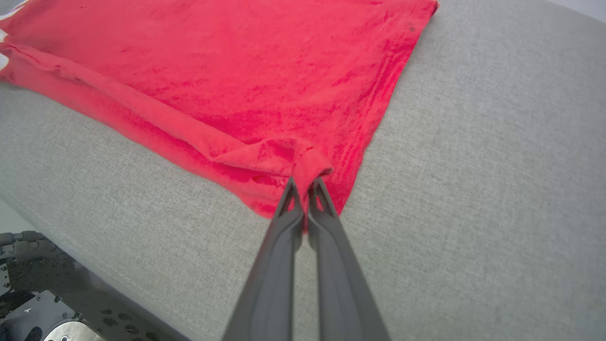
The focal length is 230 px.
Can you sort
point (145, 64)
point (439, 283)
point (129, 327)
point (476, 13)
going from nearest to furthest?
point (439, 283)
point (145, 64)
point (476, 13)
point (129, 327)

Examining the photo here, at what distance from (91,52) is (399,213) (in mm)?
316

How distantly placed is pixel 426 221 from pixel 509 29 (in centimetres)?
24.2

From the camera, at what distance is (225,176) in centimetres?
17.1

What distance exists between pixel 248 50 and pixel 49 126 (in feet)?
0.630

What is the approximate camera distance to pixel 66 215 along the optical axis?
0.180 meters

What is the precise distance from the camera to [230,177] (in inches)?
6.69

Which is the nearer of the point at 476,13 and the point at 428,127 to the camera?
the point at 428,127

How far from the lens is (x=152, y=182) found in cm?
18.0

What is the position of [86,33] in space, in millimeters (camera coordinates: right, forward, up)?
(-221, 227, 137)

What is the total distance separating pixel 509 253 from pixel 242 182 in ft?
0.639

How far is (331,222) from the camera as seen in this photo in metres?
0.079

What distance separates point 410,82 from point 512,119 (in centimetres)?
9.2

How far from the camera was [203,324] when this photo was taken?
0.157 meters

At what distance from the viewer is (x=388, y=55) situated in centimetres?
20.3

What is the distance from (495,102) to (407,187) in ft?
0.392

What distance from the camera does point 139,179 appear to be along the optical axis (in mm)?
181

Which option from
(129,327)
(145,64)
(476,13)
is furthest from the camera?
(129,327)

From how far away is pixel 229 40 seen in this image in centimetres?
21.6

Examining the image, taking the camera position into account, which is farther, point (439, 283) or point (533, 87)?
point (533, 87)

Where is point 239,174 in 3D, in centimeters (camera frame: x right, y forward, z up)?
(-4.5, 16.9, -0.5)

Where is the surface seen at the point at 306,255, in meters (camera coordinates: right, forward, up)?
(0.004, 0.158, -0.061)

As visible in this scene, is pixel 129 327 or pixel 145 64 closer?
pixel 145 64
